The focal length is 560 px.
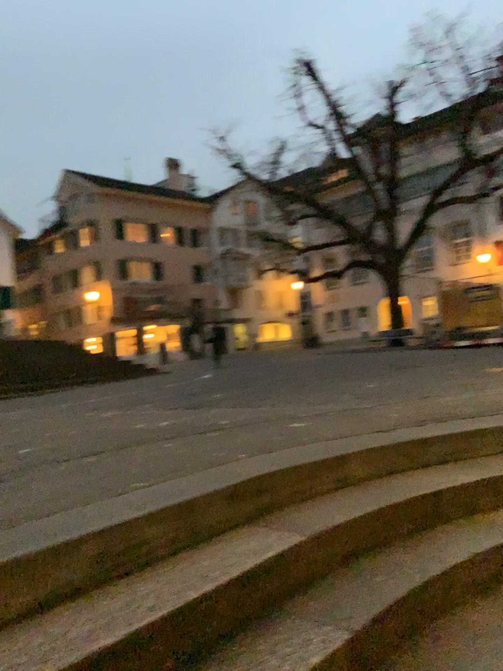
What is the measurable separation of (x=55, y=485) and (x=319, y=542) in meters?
1.15

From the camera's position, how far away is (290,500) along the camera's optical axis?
2.40 meters

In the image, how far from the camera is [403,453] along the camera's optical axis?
286cm

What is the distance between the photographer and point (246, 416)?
4602 mm

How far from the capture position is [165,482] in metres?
2.22

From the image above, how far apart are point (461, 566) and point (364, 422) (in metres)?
1.66

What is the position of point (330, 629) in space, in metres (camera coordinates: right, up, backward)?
(0.24, -0.89, -1.66)

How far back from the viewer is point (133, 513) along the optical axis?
1.80 m

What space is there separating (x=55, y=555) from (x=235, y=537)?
68cm

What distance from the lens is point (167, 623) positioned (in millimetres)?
1503

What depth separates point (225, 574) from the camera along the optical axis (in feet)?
5.49

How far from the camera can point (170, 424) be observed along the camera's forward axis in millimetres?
4504

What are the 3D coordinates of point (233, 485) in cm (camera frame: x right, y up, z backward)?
(-7, -60, -213)

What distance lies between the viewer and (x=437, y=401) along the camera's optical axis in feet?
14.3

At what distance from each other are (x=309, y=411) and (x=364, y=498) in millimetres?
2145

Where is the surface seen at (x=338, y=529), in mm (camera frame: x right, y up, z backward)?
(329, -756, -2102)

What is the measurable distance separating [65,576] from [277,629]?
2.09ft
